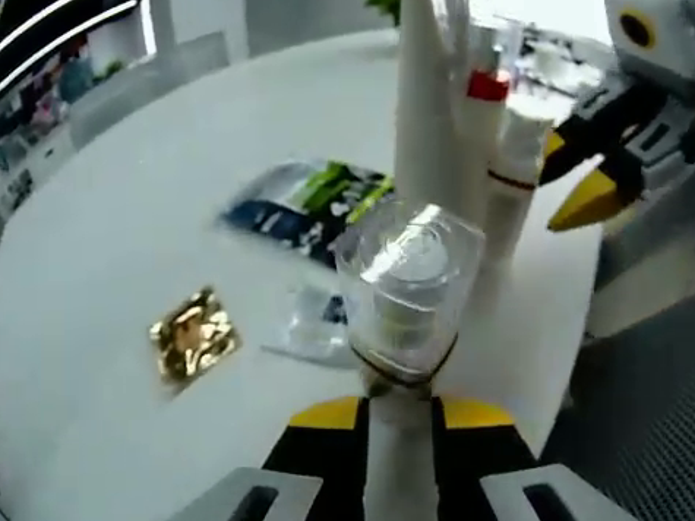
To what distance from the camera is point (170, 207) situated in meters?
0.307

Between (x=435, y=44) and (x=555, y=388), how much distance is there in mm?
186

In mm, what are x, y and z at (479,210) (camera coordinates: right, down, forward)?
(71, -28, 156)

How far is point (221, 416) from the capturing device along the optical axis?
0.156 m

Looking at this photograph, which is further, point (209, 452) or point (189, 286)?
point (189, 286)

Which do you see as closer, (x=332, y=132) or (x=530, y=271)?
(x=530, y=271)

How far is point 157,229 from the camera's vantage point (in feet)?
0.930

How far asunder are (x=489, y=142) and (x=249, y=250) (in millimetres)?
191

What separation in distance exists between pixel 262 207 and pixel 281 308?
114mm

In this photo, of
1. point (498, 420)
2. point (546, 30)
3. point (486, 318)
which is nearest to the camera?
point (498, 420)

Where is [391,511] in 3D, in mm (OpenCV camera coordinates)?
(16, 122, 114)

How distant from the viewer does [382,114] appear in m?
0.405

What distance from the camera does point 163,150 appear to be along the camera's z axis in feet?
1.414

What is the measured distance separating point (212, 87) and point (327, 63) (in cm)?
31.7

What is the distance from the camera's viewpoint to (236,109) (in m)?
0.503

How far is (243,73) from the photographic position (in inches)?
29.55

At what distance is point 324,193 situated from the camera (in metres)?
0.277
